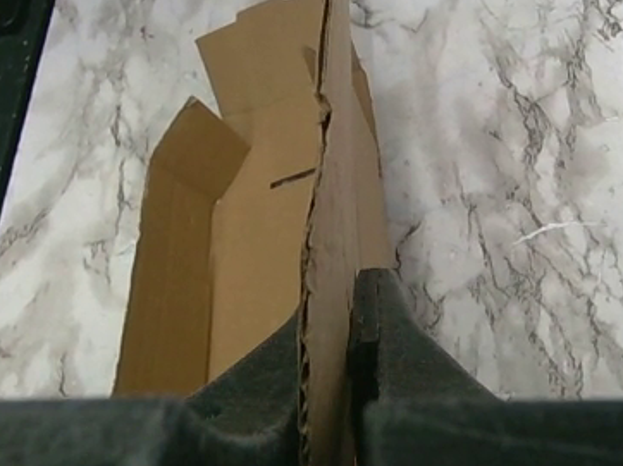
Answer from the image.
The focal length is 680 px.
If I'm looking through this camera, how far away is the surface at column 527, row 19, in centimeters? Reply in plain English. -> Maybe 35.2 centimeters.
Which of the surface at column 19, row 387 or the surface at column 501, row 411 is the shorter distance from the camera? Reply in plain English. -> Going with the surface at column 501, row 411.
depth of the surface at column 610, row 222
Measure in centimeters. Reply in plain English. -> 29.4 centimeters.
Find the distance between the surface at column 377, row 47 and the camera. Measure in centimeters. Reply in plain English. -> It's roughly 37.6 centimeters from the lens.
Give me the range from the camera to the surface at column 474, row 9. Measure in centimeters. Reply in plain English. -> It's about 36.6 centimeters away.
The surface at column 281, row 153 is how far from the camera, in centimeters? Reply in plain English. -> That's 35.6 centimeters.
